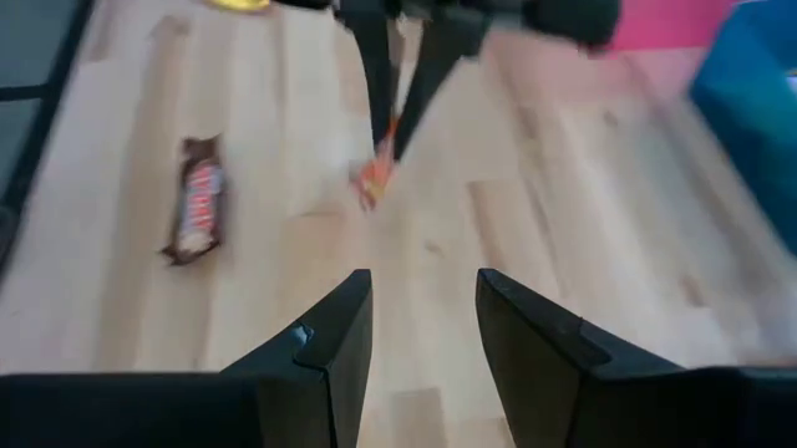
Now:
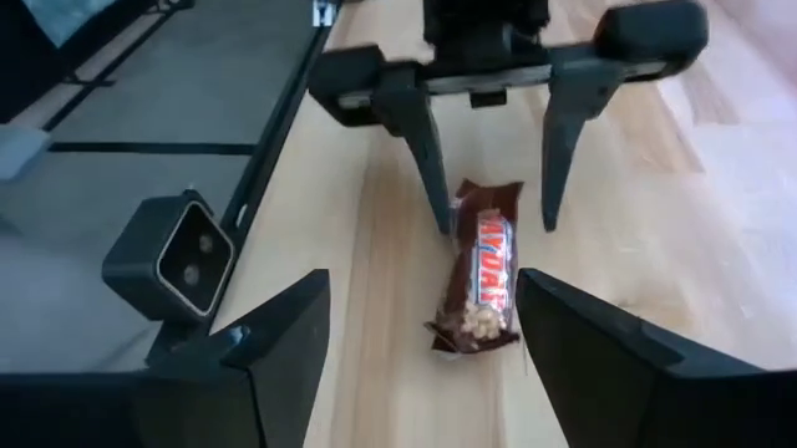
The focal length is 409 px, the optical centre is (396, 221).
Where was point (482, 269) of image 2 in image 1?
[193, 205]
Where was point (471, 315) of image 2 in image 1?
[187, 237]
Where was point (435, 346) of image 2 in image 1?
[171, 264]
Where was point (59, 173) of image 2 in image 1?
out of view
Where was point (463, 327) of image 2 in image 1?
[183, 247]
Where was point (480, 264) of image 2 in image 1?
[192, 201]
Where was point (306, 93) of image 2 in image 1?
[81, 56]
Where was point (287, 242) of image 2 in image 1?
[63, 200]
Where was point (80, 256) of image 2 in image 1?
out of view
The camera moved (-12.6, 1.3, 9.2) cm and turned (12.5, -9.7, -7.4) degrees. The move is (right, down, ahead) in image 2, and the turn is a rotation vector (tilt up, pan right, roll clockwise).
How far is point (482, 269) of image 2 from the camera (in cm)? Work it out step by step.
Same point in image 1: (193, 205)
Lens distortion: small
With the camera's turn undone = (193, 205) rotated by (-12.5, 9.7, 7.4) degrees = (270, 273)
Disparity in x = 270 - 482 = -212 px
Pixels from centre = 270 - 396 = -126 px
Depth = (focal length * move right - pixels from centre * move ahead) / disparity = (409 * (-12.6) - (-126) * 9.2) / (-212) = (-5153.4 - (-1159.2)) / (-212) = -3994.2 / (-212) = 18.8 cm
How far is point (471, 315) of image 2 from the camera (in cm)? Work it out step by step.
Same point in image 1: (187, 237)
Lens distortion: small
With the camera's turn undone = (187, 237) rotated by (-12.5, 9.7, 7.4) degrees = (258, 302)
Disparity in x = 258 - 471 = -213 px
Pixels from centre = 258 - 396 = -138 px
Depth = (focal length * move right - pixels from centre * move ahead) / disparity = (409 * (-12.6) - (-138) * 9.2) / (-213) = (-5153.4 - (-1269.6)) / (-213) = -3883.8 / (-213) = 18.2 cm
